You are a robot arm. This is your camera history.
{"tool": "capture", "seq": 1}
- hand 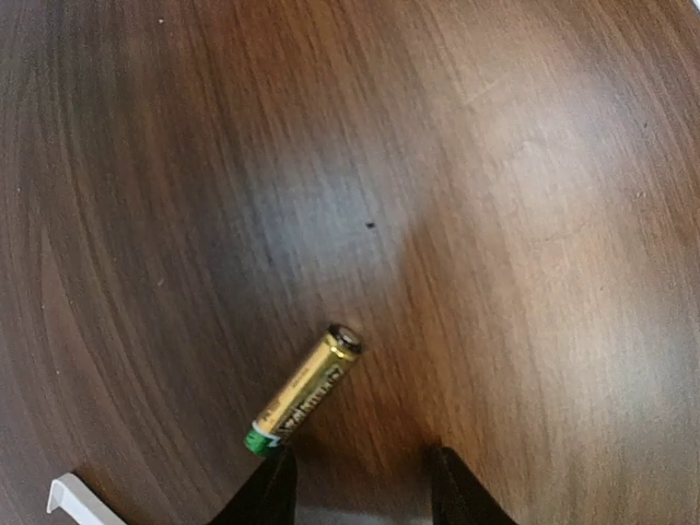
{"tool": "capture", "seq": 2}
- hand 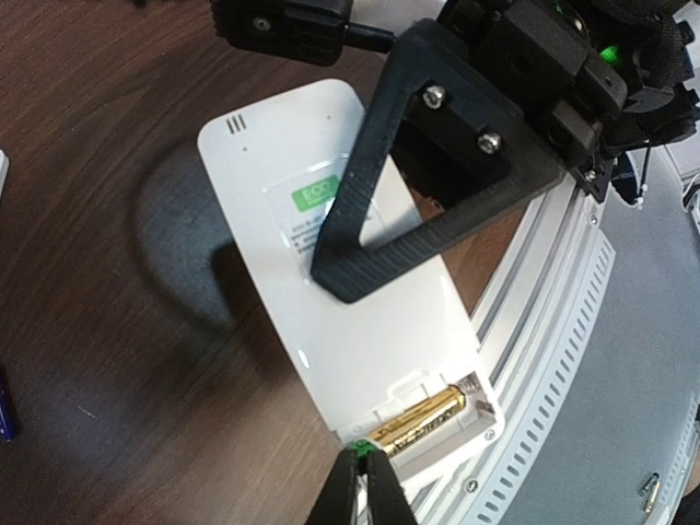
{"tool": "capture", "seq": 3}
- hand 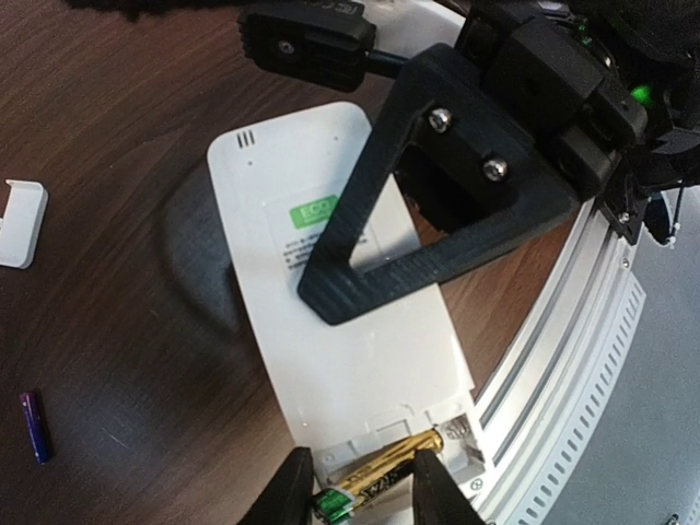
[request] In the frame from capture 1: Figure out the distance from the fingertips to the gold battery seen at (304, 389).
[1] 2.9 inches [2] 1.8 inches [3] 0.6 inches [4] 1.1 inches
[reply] [4] 1.1 inches
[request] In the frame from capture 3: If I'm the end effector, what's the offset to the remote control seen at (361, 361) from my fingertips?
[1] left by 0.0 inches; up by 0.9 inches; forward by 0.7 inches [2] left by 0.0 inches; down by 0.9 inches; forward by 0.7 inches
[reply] [1] left by 0.0 inches; up by 0.9 inches; forward by 0.7 inches
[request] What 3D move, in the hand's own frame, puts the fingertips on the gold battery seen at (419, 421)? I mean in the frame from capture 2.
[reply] Right by 0.7 inches; up by 0.1 inches; forward by 0.5 inches
